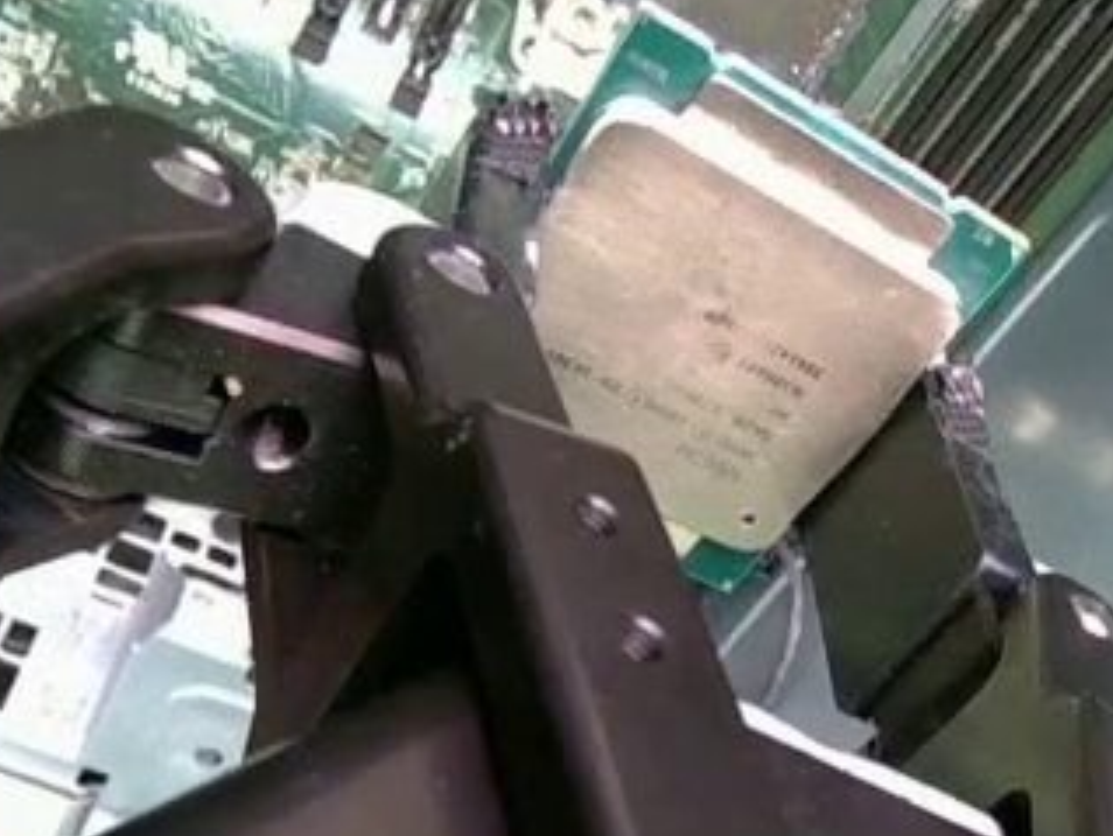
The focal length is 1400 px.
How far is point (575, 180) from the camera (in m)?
0.134
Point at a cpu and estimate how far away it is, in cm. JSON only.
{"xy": [733, 330], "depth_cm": 14.4}
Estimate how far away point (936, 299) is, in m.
0.143
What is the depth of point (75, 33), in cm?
27.8
